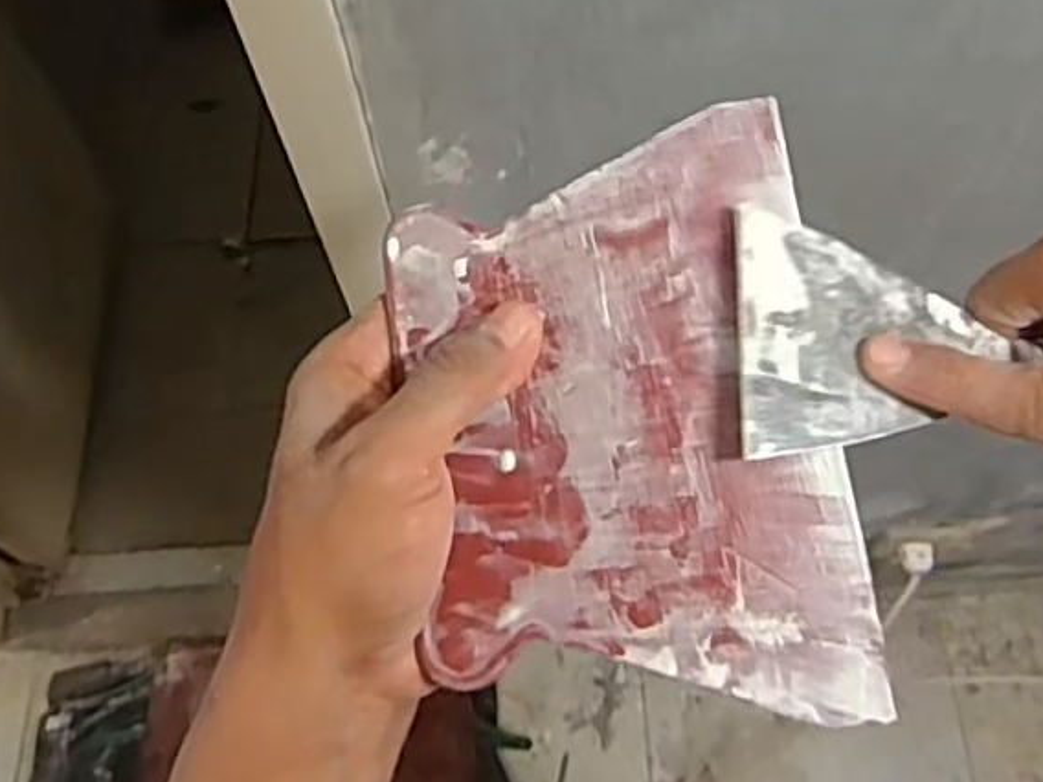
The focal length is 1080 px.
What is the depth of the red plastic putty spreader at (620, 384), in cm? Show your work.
Edge pixels: (768, 100), (768, 712)
Actual span ≈ 17.4 cm
Apparent span = 712 − 100 = 612 px
Distance = focal length × actual span / apparent span = 1080 × 17.4 / 612 = 30.7 cm
